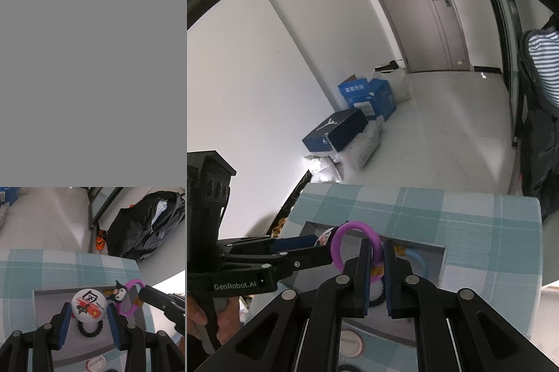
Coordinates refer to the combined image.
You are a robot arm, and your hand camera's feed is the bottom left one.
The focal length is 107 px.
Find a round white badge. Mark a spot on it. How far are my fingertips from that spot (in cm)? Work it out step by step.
Where the fingertips would meet: at (88, 307), depth ≈ 13.1 cm
Round white badge: at (89, 307), depth ≈ 11.9 cm
Ahead = object depth - fingertip depth = 11.9 - 13.1 = -1.2 cm
Right of the fingertips ≈ 0.1 cm
Down from the fingertips ≈ -0.4 cm
Distance = √(ahead² + right² + down²) = √((-1.2)² + 0.1² + (-0.4)²) = 1.3 cm
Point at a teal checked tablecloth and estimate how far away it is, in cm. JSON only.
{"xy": [7, 276], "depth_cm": 15.2}
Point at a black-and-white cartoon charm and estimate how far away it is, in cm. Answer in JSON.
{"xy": [119, 295], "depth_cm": 11.6}
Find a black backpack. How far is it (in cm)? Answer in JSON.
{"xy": [146, 227], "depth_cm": 31.5}
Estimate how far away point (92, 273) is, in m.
0.239
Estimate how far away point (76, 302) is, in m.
0.121
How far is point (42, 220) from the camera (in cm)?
78.9
